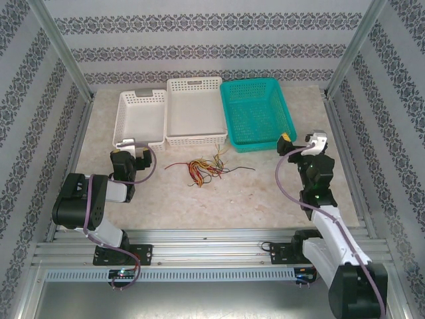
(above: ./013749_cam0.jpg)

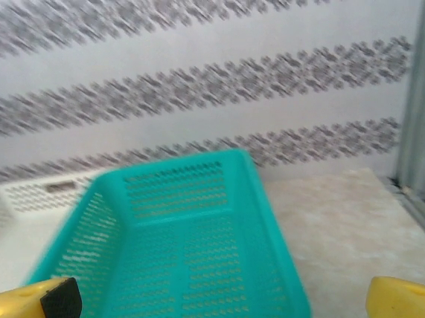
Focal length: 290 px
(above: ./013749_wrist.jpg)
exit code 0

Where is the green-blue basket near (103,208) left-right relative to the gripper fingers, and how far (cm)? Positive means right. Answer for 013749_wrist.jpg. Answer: -18.6
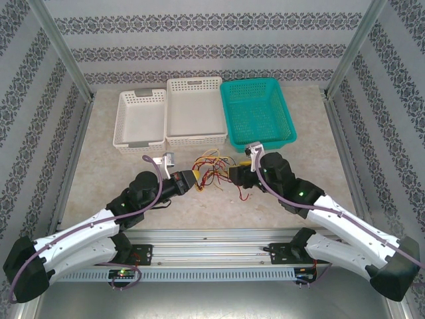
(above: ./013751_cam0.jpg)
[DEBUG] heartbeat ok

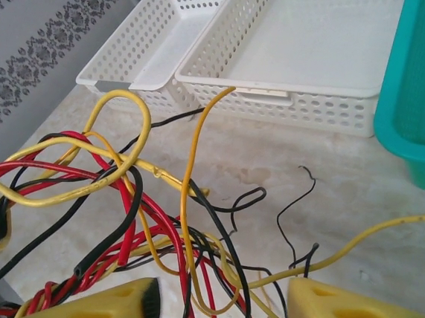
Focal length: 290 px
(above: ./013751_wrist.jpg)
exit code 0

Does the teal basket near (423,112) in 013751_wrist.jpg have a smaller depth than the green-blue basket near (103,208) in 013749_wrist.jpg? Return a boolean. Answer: True
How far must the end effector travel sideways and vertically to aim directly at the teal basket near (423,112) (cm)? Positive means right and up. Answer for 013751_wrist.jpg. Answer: [+21.5, +0.5]
